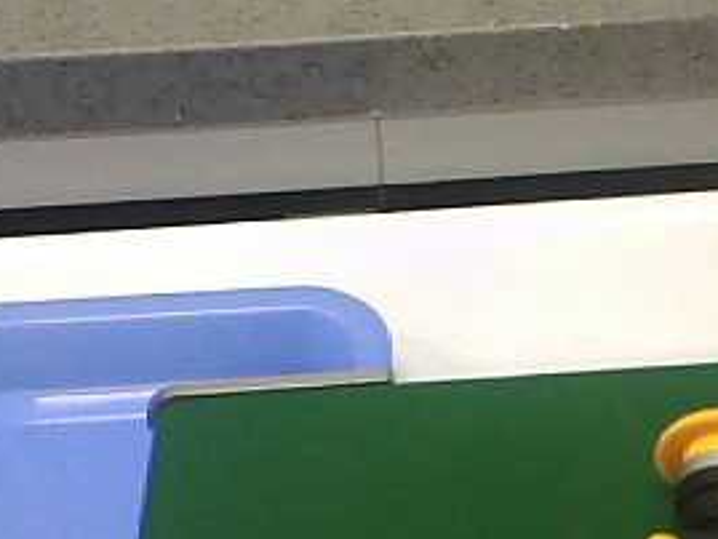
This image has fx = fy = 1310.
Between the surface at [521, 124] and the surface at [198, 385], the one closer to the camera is the surface at [198, 385].
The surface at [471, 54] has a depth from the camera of 53.3 centimeters.
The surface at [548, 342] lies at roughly 52.2 centimeters from the camera.
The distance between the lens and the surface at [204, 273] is 56.4 centimeters.
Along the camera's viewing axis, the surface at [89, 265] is 57.1 centimeters out.
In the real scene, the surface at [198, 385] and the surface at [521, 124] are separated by 21.2 centimeters, point to point.
